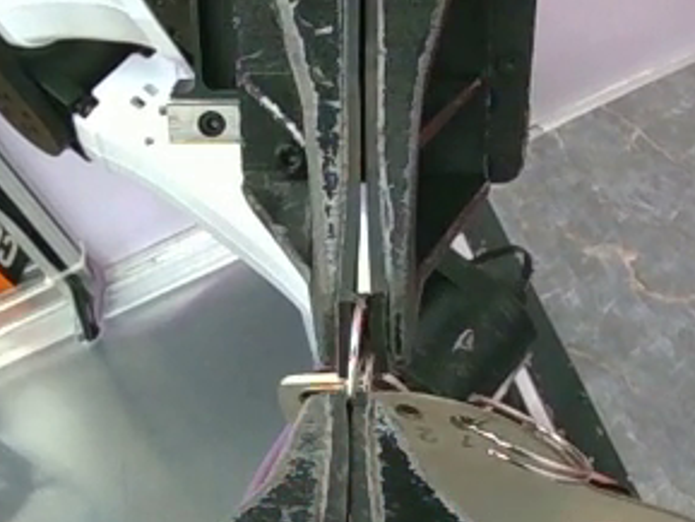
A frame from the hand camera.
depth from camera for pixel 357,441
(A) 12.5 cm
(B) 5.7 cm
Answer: A
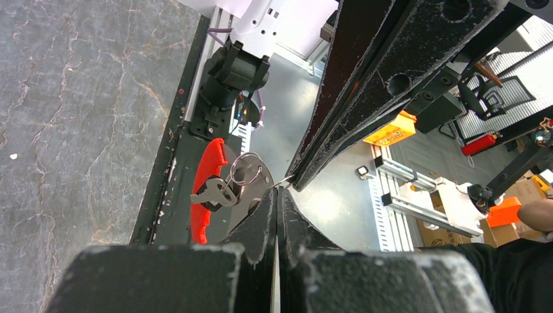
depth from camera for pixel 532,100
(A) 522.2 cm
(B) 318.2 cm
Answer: B
